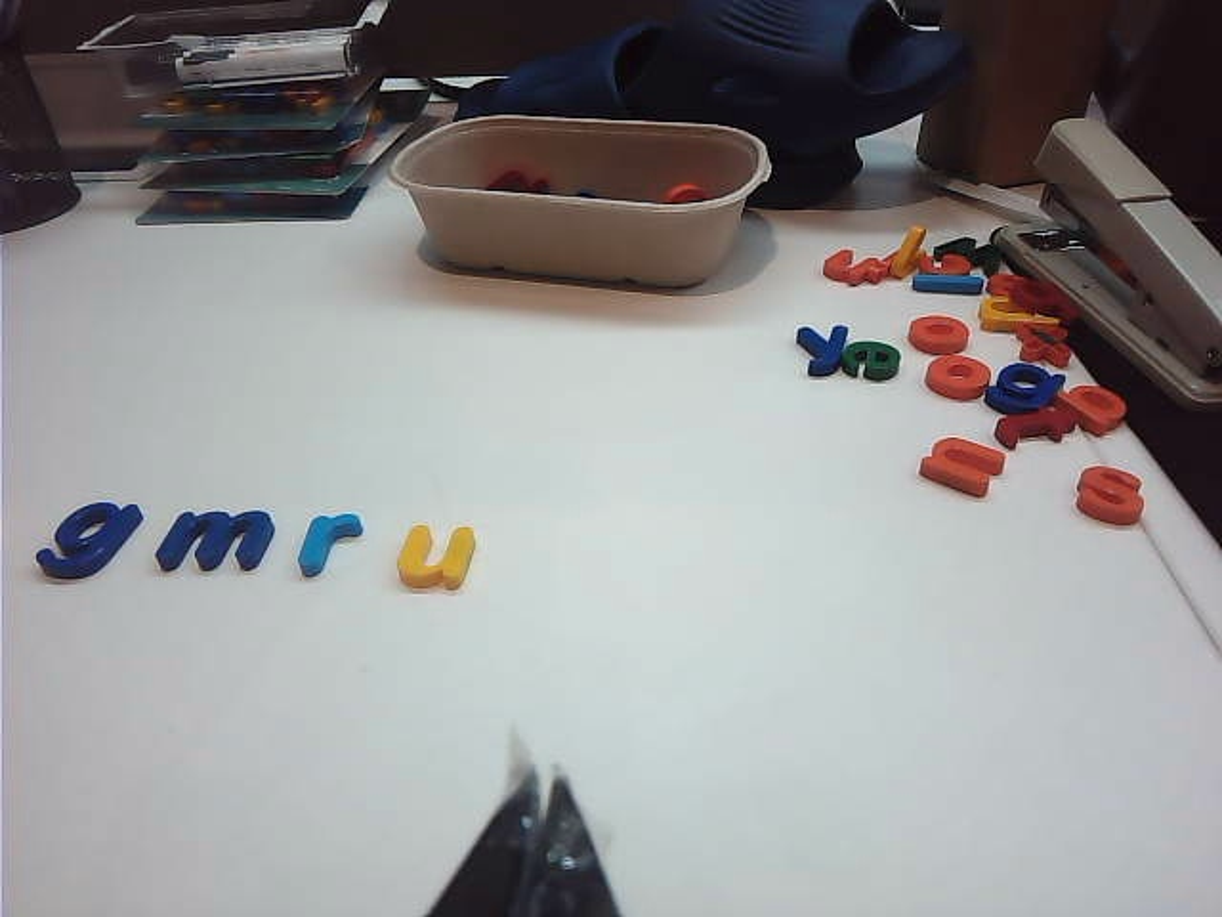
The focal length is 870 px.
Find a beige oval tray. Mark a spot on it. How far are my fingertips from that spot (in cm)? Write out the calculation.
Where the fingertips would meet: pixel (540, 794), depth: about 9.6 cm
Beige oval tray: pixel (575, 213), depth: about 40.4 cm
Ahead = object depth - fingertip depth = 40.4 - 9.6 = 30.8 cm
Right of the fingertips: about -1.3 cm
Down from the fingertips: about -15.0 cm
Total distance = sqrt(ahead^2 + right^2 + down^2) = sqrt(30.8^2 + (-1.3)^2 + (-15.0)^2) = 34.3 cm
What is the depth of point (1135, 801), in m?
0.211
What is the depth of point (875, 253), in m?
0.454
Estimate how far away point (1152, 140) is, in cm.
49.5
